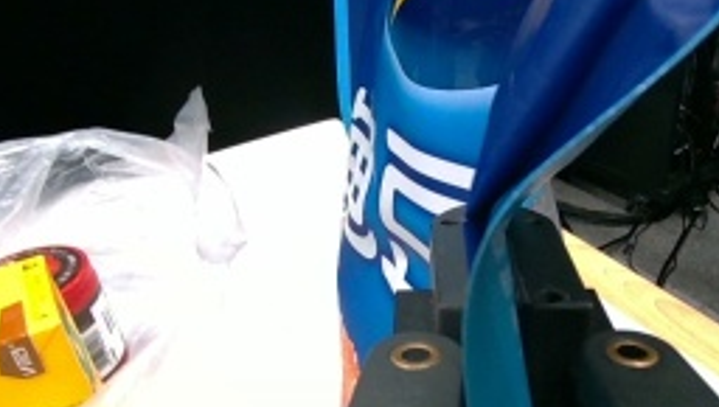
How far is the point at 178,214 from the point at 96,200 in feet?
0.20

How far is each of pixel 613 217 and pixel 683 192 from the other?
0.20m

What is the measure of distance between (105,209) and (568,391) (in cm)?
43.2

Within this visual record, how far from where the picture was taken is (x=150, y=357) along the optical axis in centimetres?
39.8

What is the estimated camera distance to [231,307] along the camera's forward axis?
1.408ft

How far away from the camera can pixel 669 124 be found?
1.48 meters

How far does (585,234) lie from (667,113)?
379 millimetres

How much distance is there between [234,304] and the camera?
433 millimetres

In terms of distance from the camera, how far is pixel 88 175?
416mm

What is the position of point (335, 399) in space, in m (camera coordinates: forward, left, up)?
(0.350, 0.013, -0.112)

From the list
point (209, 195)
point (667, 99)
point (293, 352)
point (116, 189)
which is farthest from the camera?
point (667, 99)

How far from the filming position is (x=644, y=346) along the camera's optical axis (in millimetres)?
67

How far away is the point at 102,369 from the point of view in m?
0.37

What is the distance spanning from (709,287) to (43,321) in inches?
57.53

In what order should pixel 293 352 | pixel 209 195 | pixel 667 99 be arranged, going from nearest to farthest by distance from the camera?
1. pixel 209 195
2. pixel 293 352
3. pixel 667 99

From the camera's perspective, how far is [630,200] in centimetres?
165.8

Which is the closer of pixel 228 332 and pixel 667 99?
pixel 228 332

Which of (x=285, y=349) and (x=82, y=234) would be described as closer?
(x=285, y=349)

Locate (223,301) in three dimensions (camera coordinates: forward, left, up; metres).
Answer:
(0.435, 0.092, -0.068)

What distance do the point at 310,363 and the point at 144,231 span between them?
6.46 inches

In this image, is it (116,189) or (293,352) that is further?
(116,189)

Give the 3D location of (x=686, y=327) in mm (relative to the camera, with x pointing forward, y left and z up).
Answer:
(386, -221, -84)

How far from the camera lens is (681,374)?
0.06 meters
